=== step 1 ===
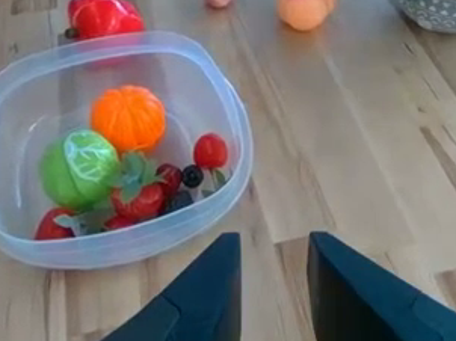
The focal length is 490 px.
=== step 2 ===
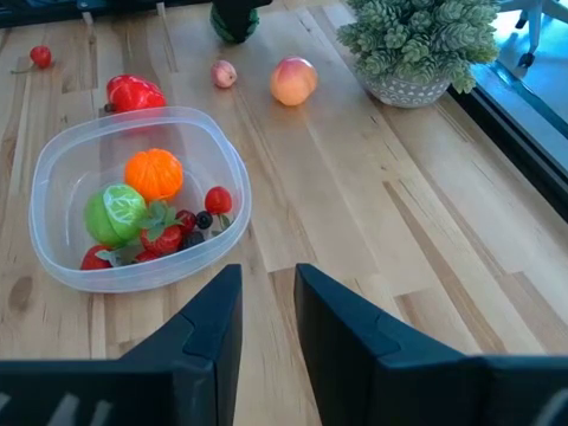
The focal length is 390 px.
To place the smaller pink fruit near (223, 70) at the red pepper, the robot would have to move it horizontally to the left in the image.
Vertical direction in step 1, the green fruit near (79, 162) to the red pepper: up.
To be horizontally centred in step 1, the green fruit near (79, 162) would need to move right.
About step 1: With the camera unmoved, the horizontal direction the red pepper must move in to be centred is right.
